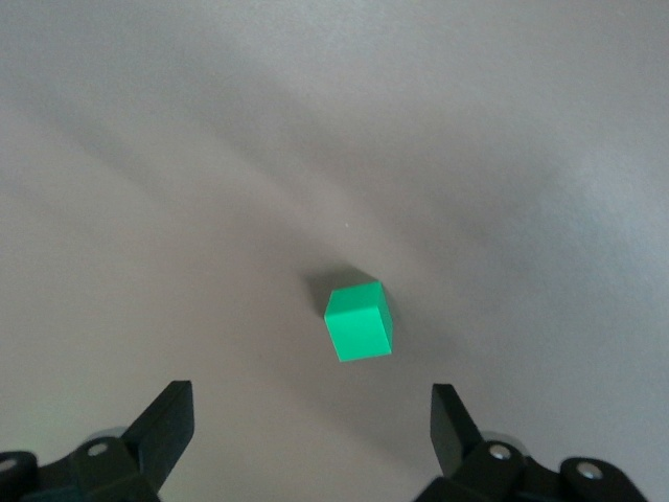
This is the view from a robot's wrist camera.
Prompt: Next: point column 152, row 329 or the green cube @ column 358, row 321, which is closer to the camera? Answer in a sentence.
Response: The green cube @ column 358, row 321 is closest.

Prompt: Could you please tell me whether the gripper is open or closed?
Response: The gripper is open, with its two fingers spread apart.

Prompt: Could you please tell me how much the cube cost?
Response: Sorry, I can't tell from the photo.

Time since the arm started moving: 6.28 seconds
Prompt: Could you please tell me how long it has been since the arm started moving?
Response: It has been 6.28 seconds since the arm started moving.

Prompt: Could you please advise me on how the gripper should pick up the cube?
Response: Please line the fingers up with two opposite sides of the cube and close them gently until it is held securely.

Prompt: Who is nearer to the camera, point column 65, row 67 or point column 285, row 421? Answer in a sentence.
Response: That's point column 65, row 67.

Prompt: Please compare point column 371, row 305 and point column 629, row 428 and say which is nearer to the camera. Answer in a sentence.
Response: Point column 371, row 305 is in front.

